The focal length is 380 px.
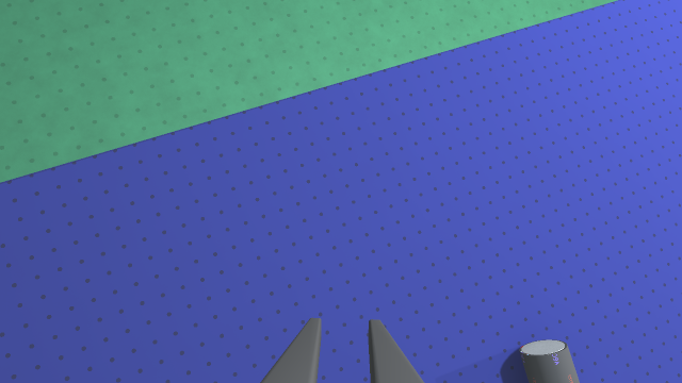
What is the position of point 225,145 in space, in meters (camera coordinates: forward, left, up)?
(0.287, 0.087, 0.035)

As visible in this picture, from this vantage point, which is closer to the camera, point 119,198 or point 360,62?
point 119,198

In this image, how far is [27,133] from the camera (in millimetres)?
985

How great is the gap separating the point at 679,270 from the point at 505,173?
17.9 centimetres

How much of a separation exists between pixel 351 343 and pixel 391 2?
122.5 cm

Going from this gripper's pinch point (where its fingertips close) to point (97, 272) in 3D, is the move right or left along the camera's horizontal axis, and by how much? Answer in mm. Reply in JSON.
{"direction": "left", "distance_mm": 164}

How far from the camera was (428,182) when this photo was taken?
0.311 meters

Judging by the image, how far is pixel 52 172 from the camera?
263 mm

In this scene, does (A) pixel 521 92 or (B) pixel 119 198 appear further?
(A) pixel 521 92

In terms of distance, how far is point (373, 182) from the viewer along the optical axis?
0.992ft

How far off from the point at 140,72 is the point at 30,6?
33.8 cm

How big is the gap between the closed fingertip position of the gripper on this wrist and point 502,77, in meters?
0.280

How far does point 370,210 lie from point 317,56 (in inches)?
38.30

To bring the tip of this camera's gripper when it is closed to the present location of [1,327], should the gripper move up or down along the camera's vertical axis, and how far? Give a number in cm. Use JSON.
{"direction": "down", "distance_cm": 2.8}

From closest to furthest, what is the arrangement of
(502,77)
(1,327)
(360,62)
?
(1,327) → (502,77) → (360,62)

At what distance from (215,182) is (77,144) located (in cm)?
94.2

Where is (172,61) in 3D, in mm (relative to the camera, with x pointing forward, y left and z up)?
(1087, 478, 369)

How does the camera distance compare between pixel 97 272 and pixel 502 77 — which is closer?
pixel 97 272

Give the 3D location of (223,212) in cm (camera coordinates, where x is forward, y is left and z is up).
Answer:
(27.8, 8.5, -1.5)

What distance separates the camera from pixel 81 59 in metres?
1.044

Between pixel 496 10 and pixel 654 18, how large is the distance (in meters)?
1.056

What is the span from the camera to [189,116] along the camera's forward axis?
106.6cm

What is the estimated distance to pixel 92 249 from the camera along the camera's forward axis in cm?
25.9

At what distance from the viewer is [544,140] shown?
33.7cm

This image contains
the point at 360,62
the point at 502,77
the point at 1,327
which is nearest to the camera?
the point at 1,327

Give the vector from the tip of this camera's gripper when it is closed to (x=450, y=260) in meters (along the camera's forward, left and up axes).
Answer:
(0.141, -0.084, 0.003)

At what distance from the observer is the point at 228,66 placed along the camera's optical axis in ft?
3.652
